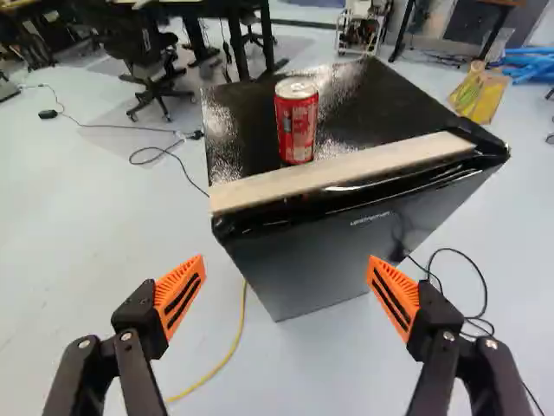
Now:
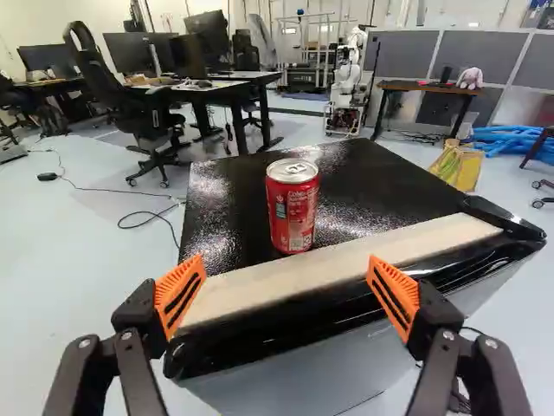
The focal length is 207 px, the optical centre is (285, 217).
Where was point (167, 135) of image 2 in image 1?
[161, 60]
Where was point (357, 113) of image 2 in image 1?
[375, 26]
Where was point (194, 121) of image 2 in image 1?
[187, 41]
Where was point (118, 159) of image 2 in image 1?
[114, 91]
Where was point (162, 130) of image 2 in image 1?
[154, 54]
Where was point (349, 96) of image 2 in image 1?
[367, 2]
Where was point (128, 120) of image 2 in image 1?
[117, 44]
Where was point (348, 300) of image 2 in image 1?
[337, 195]
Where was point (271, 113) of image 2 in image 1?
[274, 27]
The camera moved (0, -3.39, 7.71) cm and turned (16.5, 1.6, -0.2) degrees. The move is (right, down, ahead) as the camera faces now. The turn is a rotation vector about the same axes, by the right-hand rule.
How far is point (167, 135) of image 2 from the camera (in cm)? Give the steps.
Same point in image 1: (161, 60)
Lens distortion: small
Without the rotation = (161, 60) rotated by (-16.5, -1.6, 0.2) degrees = (173, 137)
Parallax in x = 173 - 167 = 6 px, too small to triangulate
Estimated depth ≈ 178.3 cm
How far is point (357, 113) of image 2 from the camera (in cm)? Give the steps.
Same point in image 1: (375, 26)
Lens distortion: small
Without the rotation = (375, 26) rotated by (-16.5, -1.6, 0.2) degrees = (353, 117)
Parallax in x = 353 - 357 = -4 px, too small to triangulate
Estimated depth ≈ 273.2 cm
